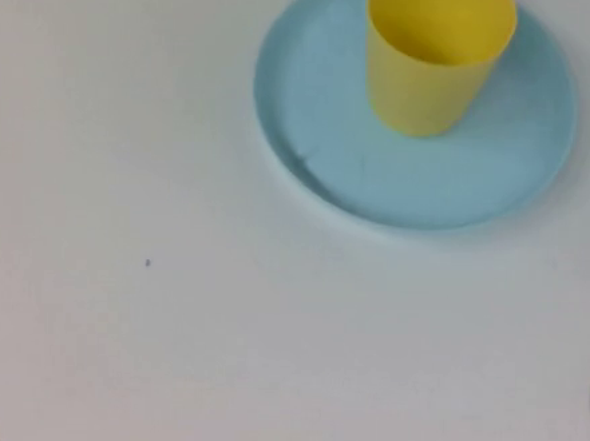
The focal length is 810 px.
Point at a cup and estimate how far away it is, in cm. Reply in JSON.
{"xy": [440, 10], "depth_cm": 43.8}
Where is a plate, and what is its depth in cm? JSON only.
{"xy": [464, 177], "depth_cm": 44.1}
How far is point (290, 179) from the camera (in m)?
0.436
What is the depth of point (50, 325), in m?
0.392
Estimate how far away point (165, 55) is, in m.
0.473
